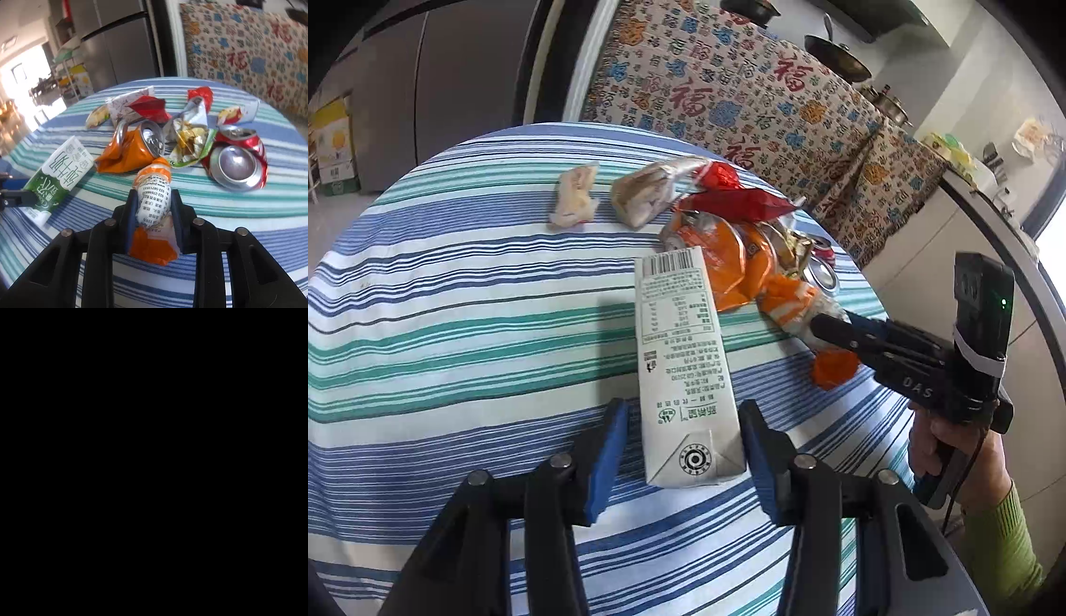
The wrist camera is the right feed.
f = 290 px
The surface at (612, 406) and the surface at (647, 323): distance? 4.0 cm
The surface at (537, 449) and the round table at pixel (451, 294): distance? 10.5 cm
The surface at (476, 349) and the surface at (623, 513): distance? 10.8 cm
The surface at (540, 205) and the surface at (545, 124): distance? 21.3 cm
What's the range from the camera to the surface at (537, 449)? 11.2 cm
What's the z-distance of the round table at pixel (451, 294) from the camera? 13.2 cm
Depth to the surface at (540, 205), please. 20.2 cm
What's the z-distance of the surface at (647, 323) from the camera? 13.0 cm
